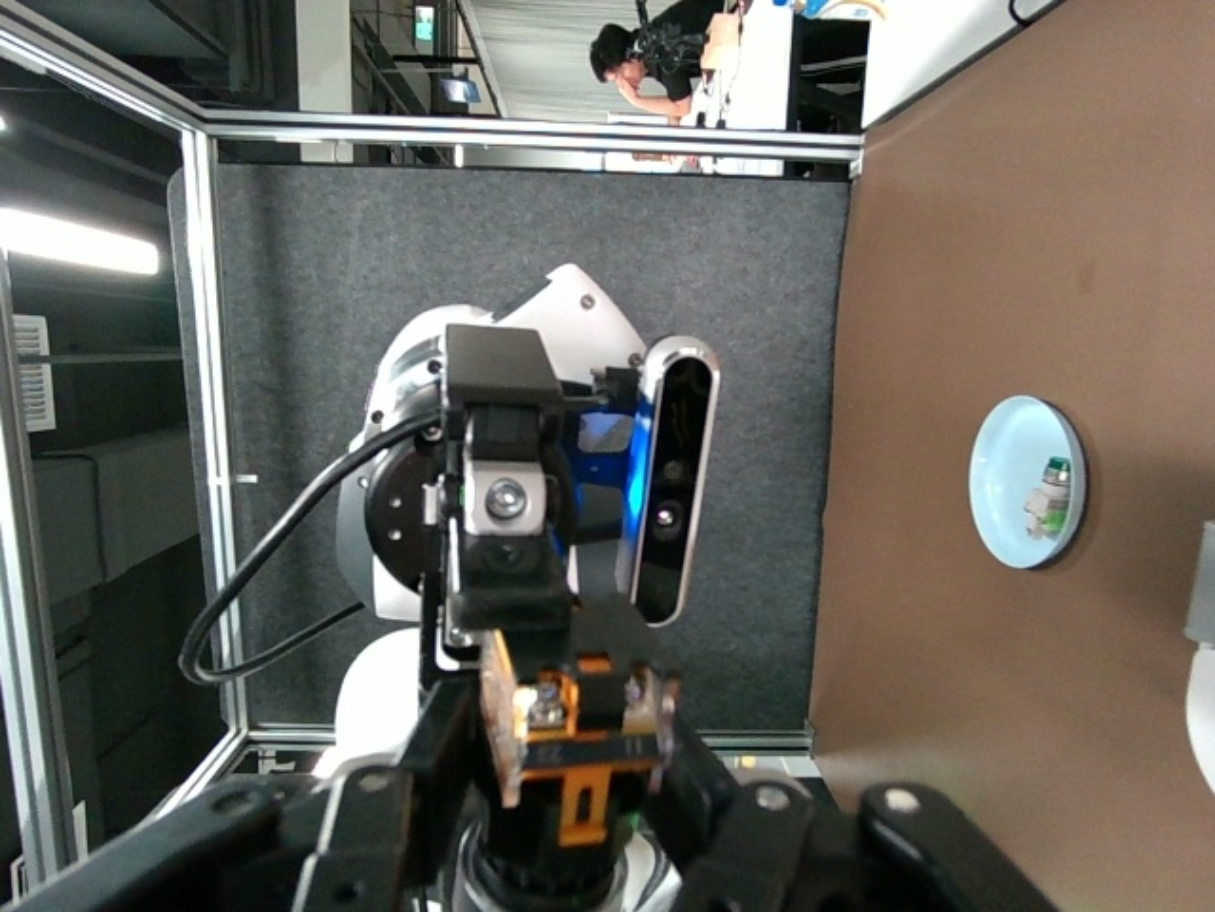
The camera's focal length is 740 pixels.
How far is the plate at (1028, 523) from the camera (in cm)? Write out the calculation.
True size ≈ 18.0 cm
Edge pixels: (1028, 398), (1028, 567)
Size in pixels = 567 - 398 = 169 px
Depth = focal length * true size / size in pixels = 740 * 18.0 / 169 = 78.8 cm
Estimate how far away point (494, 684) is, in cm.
14.3
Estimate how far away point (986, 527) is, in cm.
84.8
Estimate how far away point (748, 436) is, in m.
1.46
